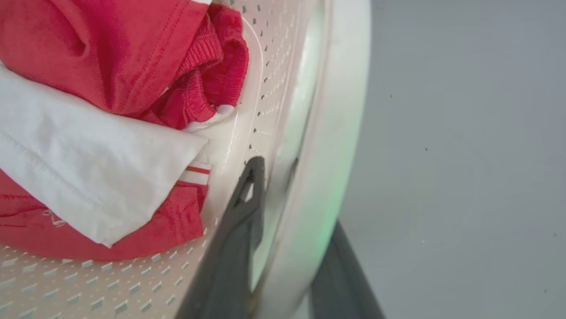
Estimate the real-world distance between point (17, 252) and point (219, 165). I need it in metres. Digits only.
0.148
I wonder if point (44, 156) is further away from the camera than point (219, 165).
Nope.
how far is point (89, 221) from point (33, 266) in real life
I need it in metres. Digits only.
0.044
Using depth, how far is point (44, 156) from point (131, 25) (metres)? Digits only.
0.100
